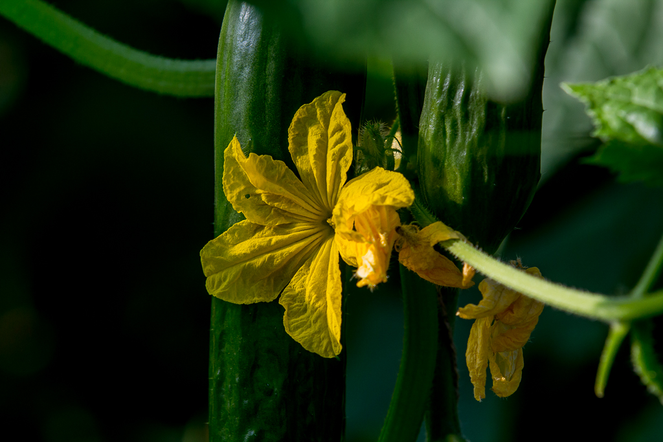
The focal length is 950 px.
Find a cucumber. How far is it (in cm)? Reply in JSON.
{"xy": [480, 151], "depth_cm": 29.8}
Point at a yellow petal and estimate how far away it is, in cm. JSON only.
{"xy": [258, 258], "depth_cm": 31.1}
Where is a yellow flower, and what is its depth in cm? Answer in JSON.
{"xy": [305, 224], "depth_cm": 31.2}
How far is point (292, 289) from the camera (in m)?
0.307
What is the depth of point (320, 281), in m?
0.301
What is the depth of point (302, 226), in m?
0.312
